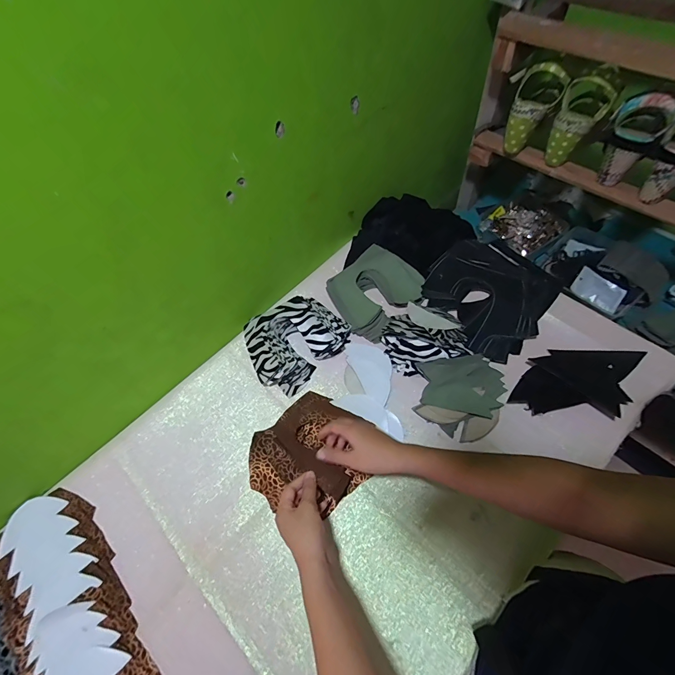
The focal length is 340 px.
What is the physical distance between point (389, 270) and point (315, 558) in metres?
0.50

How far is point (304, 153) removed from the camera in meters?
0.54

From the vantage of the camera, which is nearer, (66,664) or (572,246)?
(66,664)

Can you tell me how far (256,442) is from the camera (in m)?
0.56

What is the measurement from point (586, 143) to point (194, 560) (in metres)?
1.07

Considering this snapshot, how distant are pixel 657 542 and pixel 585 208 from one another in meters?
0.93

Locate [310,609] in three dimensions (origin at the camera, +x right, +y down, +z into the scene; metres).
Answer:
(-0.028, 0.277, 0.352)

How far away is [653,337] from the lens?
0.71 m

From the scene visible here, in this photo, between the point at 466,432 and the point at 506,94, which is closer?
the point at 466,432

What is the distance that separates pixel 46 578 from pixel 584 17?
4.346 ft

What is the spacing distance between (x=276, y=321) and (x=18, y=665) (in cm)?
59.2

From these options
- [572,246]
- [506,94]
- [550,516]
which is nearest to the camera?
[550,516]

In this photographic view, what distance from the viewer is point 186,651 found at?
0.46m

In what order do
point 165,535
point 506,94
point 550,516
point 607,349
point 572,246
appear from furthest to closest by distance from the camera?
point 572,246
point 506,94
point 607,349
point 165,535
point 550,516

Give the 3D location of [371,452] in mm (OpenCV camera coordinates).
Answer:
(44, 150, 452)

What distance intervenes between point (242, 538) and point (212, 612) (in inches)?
3.67

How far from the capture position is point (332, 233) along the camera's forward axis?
731 mm

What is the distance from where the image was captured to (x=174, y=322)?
554 millimetres

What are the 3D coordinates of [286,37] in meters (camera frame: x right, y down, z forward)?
(-0.063, -0.368, 0.423)

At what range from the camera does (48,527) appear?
538 mm

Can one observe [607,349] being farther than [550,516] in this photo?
Yes

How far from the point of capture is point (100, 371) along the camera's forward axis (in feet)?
1.70

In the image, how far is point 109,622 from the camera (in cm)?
47.5
